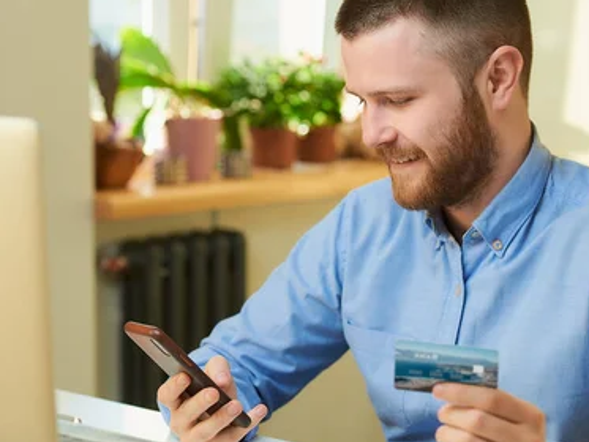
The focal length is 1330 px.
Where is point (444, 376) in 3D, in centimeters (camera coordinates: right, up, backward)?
(14, -14, -120)

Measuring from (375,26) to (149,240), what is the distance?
5.44ft

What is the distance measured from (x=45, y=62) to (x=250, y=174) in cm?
84

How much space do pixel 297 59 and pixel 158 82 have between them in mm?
764

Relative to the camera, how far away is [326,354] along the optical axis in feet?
6.37

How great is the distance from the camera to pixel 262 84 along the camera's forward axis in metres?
3.60

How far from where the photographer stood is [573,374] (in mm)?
1602

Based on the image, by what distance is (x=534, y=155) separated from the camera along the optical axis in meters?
1.72

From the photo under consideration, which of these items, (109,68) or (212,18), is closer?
(109,68)

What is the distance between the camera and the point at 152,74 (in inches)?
135

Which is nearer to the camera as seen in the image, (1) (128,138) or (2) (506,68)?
(2) (506,68)

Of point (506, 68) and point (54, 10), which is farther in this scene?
point (54, 10)

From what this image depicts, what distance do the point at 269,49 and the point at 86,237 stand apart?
4.05 ft

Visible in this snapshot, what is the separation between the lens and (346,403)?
383 cm

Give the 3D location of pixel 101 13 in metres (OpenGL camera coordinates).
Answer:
(-0.51, 0.55, -3.57)

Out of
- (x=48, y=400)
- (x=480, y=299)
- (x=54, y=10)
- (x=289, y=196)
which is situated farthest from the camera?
(x=289, y=196)

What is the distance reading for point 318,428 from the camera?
3.75 m

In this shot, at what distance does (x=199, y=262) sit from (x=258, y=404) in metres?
1.50

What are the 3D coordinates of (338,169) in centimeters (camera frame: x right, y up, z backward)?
(13, 15, -386)

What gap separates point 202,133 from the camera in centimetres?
344

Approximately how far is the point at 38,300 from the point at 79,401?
0.91 m

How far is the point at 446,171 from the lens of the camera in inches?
65.8

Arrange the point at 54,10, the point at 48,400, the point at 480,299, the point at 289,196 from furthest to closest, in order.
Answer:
the point at 289,196, the point at 54,10, the point at 480,299, the point at 48,400
